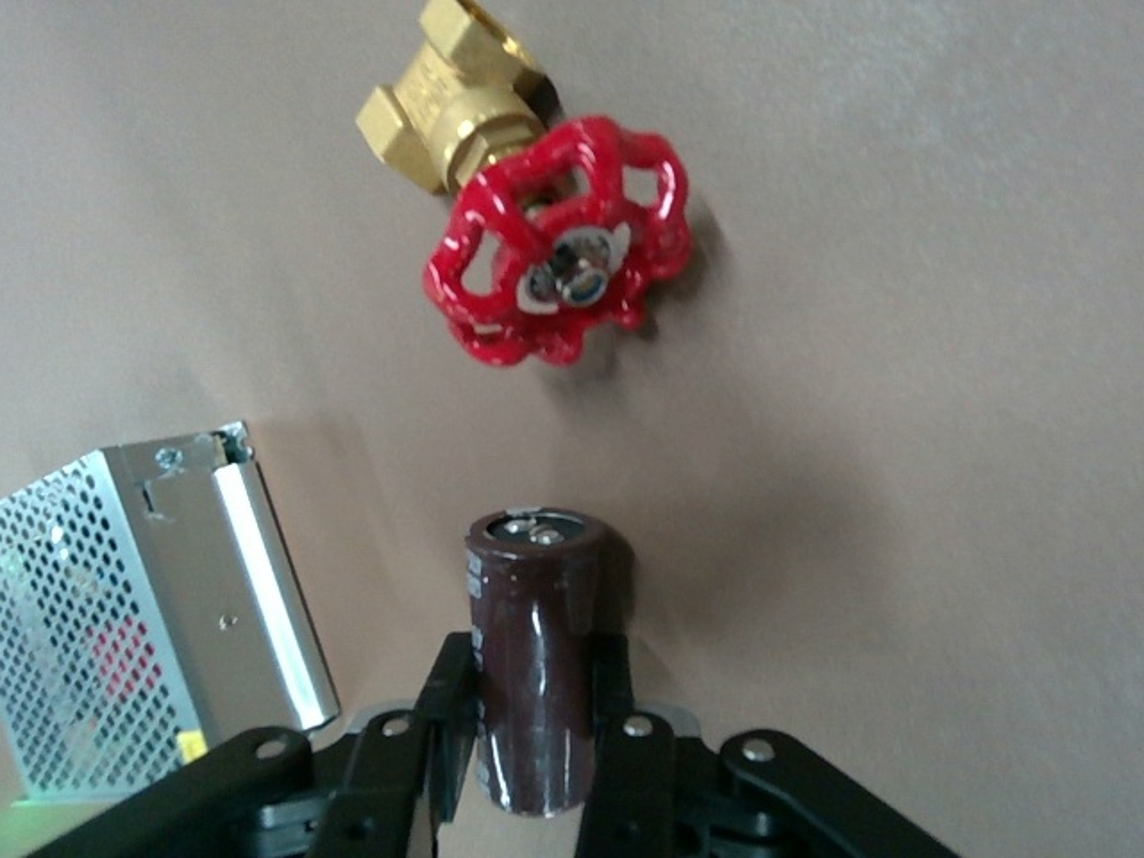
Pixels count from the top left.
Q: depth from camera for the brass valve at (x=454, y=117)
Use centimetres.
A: around 13.4 centimetres
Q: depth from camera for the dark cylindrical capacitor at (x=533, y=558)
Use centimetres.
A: around 13.8 centimetres
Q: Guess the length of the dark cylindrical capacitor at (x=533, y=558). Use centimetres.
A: around 6.5 centimetres
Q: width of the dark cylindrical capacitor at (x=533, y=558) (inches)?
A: around 1.0 inches
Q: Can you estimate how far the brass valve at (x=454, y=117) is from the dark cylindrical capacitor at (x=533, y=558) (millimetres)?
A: around 88 millimetres
